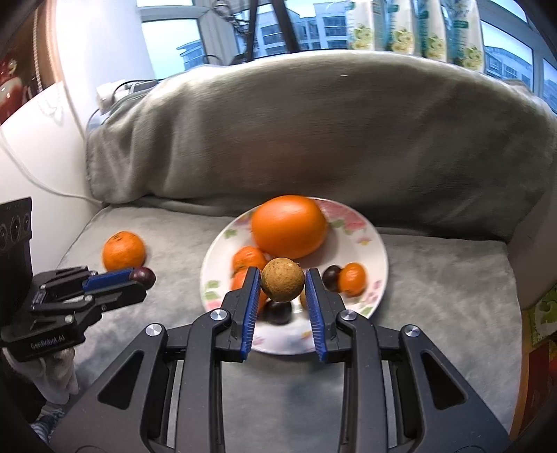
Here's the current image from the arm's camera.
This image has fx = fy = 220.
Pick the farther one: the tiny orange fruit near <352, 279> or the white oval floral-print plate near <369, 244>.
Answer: The white oval floral-print plate.
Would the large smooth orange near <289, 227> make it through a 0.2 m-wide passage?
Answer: Yes.
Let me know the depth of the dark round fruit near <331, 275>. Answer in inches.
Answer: 7.3 in.
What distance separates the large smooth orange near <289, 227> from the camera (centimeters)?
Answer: 19.2 cm.
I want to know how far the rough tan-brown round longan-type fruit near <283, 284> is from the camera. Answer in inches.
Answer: 4.5 in.
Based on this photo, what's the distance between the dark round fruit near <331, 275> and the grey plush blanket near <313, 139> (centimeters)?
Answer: 12.8 cm.
